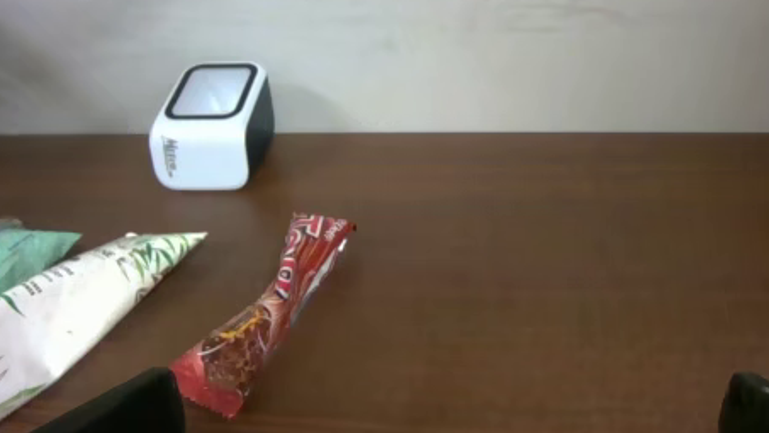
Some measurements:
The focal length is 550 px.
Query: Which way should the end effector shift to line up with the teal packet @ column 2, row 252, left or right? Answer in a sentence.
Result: To bring the tool in line with the teal packet @ column 2, row 252, nudge it left.
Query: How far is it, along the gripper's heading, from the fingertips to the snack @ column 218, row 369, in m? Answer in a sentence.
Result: Counting only the direction the gripper points, the snack @ column 218, row 369 is ahead of the jaw tips by 0.16 m.
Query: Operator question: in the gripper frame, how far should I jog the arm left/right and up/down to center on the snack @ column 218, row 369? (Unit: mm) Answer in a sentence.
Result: To line the gripper up with the snack @ column 218, row 369 in its own frame, it should move 129 mm to the left and 143 mm down.
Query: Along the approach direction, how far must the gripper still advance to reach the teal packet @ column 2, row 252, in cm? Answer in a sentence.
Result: The fingertips would draw level with the teal packet @ column 2, row 252 after a forward move of 25 cm.
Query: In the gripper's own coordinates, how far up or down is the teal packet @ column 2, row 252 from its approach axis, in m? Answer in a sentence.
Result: The up/down move of the end effector in its own frame that lines it up with the teal packet @ column 2, row 252 is 0.12 m down.
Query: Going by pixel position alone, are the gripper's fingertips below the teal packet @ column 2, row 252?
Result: Yes.
